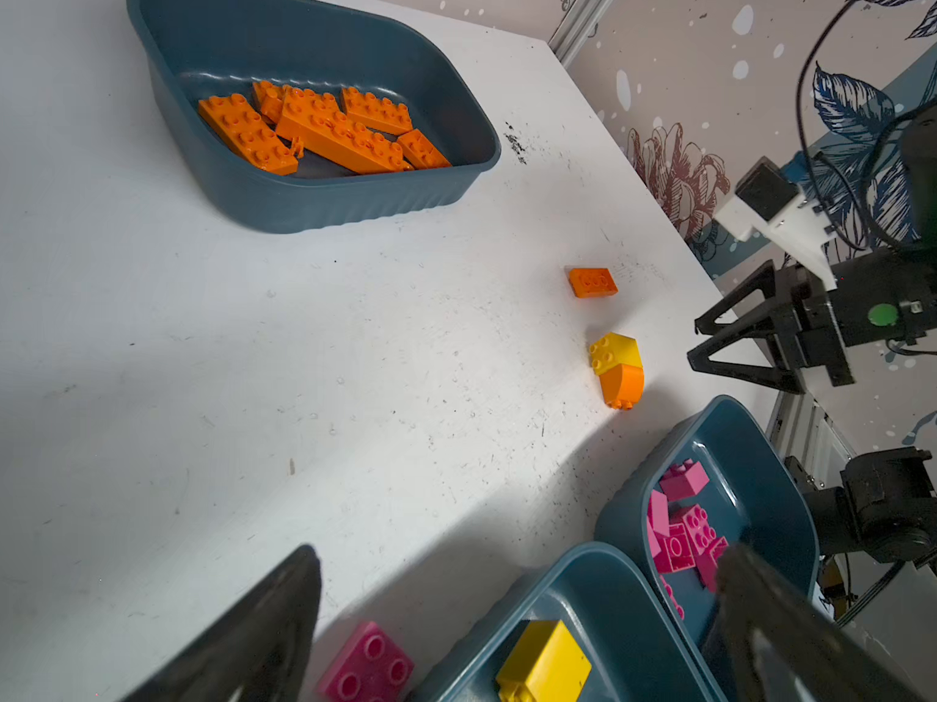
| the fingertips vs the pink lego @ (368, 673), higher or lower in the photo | higher |
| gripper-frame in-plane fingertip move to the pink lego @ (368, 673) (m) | 0.071 to the left, 0.139 down |
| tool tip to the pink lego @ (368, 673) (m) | 0.163 |
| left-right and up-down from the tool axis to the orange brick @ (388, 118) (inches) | 4.6 to the left, 3.1 up |
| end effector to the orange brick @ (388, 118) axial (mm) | 372 |
